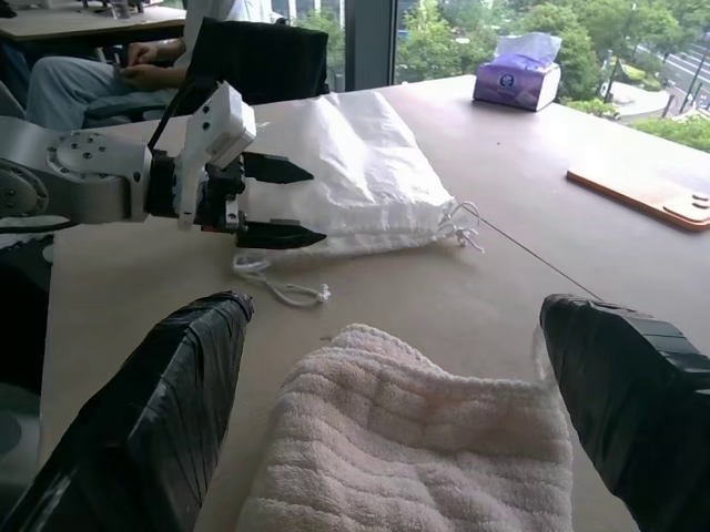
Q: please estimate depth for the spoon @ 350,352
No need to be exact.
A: not in view
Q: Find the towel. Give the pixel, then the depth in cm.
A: 411,442, 21 centimeters
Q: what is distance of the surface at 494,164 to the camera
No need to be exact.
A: approx. 52 centimeters
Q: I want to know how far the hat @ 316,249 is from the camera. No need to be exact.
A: not in this picture
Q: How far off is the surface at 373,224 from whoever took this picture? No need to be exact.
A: approx. 38 centimeters
